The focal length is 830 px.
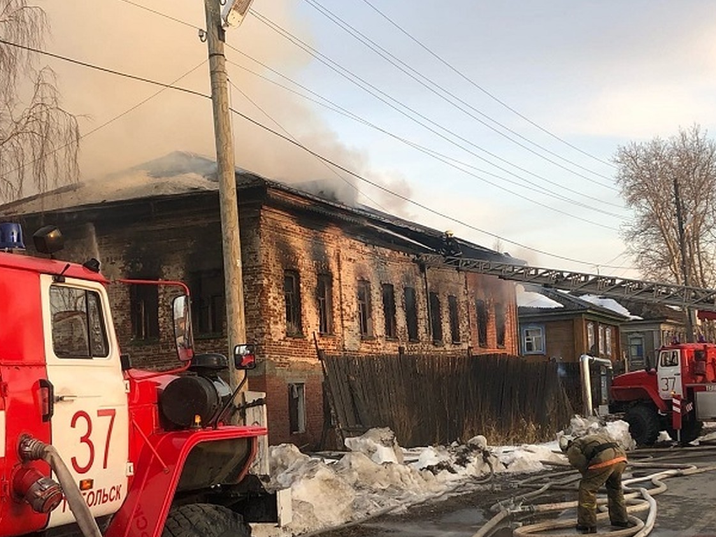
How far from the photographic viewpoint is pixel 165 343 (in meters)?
18.4

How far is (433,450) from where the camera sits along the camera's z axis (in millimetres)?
15786

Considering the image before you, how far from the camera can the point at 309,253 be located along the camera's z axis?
19.5 m

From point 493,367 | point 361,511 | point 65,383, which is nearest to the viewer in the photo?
point 65,383

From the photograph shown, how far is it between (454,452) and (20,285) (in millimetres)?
12517

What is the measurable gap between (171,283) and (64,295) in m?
0.85

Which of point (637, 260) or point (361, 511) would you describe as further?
point (637, 260)

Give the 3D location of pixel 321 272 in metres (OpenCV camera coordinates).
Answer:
(-0.88, 0.11, 20.01)

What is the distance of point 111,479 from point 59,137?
370 inches

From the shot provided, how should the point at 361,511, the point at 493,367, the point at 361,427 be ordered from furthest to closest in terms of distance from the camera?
the point at 493,367, the point at 361,427, the point at 361,511

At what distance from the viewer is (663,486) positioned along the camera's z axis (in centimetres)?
1152

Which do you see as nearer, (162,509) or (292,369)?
(162,509)

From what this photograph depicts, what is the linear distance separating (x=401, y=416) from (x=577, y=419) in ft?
26.6

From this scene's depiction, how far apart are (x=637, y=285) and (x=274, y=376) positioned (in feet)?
38.9

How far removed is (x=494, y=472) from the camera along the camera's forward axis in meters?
15.0

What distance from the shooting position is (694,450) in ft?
60.0

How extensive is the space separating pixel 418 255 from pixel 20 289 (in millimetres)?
21028

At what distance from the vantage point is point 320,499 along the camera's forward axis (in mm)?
10677

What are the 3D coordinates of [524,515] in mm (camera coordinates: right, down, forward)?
(2020, 2997, 10078)

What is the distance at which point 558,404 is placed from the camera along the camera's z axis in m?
23.3

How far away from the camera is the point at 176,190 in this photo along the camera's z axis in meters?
18.1

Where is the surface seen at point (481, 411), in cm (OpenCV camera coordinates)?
(290, 335, 1942)

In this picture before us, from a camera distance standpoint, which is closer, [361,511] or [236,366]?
[236,366]
